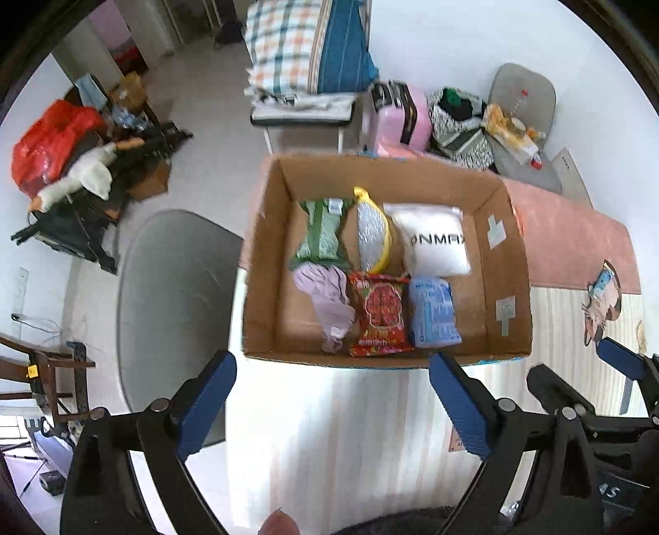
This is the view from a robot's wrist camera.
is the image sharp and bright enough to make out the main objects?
Yes, it's brightly lit and mostly sharp, though the wide-angle lens bends things toward the edges.
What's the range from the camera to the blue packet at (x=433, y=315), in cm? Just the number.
31.0
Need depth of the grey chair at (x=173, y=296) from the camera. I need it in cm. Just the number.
31.1
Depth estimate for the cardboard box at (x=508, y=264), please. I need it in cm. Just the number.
29.4
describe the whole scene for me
A wide-angle view looks down on a light striped tabletop where an open carton holds several packets, a crumpled light purple cloth and a yellow-edged silver item. Grey chairs stand around the table, some piled with pillows, clothes and bags, and more clutter sits along the left wall. Dark gripper arms with blue pads reach in from the bottom and right.
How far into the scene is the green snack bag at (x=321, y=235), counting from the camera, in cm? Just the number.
33.8
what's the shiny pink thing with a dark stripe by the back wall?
A pink suitcase or hard-shell case
